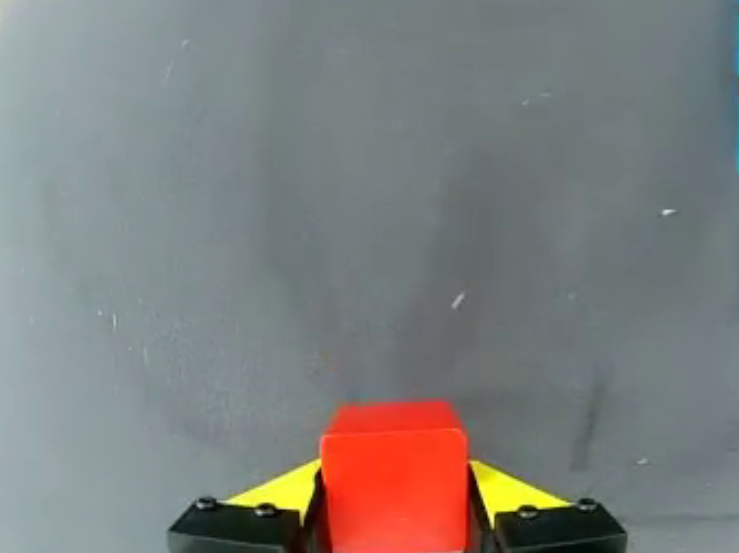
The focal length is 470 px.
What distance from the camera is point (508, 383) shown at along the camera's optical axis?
12.6 cm

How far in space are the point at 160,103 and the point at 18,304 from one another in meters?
0.113

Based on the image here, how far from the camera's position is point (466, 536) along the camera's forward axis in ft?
0.278

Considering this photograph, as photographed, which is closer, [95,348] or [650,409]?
[650,409]

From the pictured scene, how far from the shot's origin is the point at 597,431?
12.1cm

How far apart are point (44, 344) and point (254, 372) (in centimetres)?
10.7

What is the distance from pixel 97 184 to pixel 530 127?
0.511ft

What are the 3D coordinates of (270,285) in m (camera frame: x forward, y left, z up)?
(0.140, 0.031, -0.003)

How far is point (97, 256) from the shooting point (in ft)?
0.509

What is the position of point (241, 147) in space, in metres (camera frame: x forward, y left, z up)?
(0.142, 0.042, 0.042)

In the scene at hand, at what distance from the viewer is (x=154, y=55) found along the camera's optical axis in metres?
0.151

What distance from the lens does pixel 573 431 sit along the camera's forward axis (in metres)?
0.122

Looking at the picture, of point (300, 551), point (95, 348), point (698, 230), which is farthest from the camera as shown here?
point (95, 348)

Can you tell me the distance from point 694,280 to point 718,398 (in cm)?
4.0

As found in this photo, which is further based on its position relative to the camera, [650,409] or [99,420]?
[99,420]

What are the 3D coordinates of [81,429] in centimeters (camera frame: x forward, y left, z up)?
(15.9, 12.2, -6.1)

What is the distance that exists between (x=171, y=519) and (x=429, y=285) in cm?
13.3

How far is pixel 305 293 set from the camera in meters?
0.138

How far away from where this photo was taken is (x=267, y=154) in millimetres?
141

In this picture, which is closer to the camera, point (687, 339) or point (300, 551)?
point (300, 551)

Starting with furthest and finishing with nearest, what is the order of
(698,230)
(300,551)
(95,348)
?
(95,348)
(698,230)
(300,551)

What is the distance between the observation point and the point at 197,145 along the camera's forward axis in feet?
0.479

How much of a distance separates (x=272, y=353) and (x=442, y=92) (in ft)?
0.310
